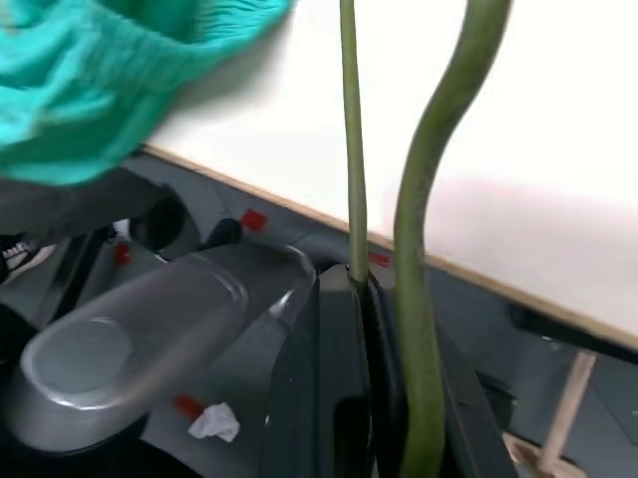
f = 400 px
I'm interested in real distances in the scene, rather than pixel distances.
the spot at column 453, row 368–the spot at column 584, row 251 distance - 8 cm
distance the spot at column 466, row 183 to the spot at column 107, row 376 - 24 cm
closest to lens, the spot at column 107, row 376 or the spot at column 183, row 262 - The spot at column 107, row 376
